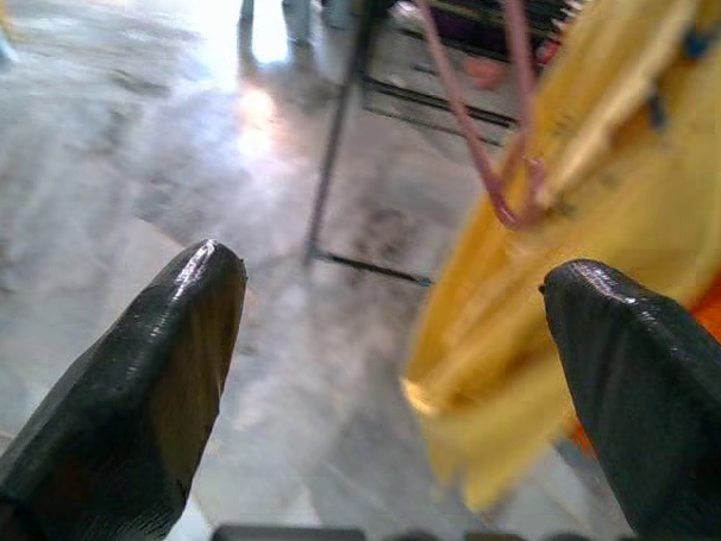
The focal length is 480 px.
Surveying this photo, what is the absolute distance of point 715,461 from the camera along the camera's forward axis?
0.06 m

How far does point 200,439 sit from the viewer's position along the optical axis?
82mm

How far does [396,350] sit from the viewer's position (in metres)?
0.96

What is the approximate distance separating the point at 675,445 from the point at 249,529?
0.185 ft

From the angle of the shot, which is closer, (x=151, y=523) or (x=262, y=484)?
(x=151, y=523)

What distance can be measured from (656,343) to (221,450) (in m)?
0.81

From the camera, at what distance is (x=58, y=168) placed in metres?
1.07

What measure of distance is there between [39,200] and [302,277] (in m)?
0.57

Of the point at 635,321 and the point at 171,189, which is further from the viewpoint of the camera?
the point at 171,189

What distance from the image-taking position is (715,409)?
61 mm

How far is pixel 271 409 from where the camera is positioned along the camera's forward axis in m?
0.83

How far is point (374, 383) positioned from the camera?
90.4 cm

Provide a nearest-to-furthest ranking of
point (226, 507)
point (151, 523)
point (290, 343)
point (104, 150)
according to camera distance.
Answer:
point (151, 523), point (226, 507), point (290, 343), point (104, 150)

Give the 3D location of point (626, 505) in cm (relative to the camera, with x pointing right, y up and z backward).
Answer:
(4.2, -3.7, -7.8)

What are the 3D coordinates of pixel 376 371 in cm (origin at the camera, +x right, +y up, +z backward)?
(3.0, -19.1, -91.9)

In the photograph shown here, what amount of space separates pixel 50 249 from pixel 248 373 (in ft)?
1.54

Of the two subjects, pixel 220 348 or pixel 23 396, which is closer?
pixel 220 348

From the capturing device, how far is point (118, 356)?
0.202ft

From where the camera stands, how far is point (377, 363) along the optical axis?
930 millimetres

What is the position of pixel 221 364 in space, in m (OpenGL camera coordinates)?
(-0.026, -0.018, -0.092)

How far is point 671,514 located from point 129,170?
122.9 centimetres

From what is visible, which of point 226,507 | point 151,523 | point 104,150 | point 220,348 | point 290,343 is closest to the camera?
point 151,523

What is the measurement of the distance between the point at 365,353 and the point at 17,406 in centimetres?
58.7
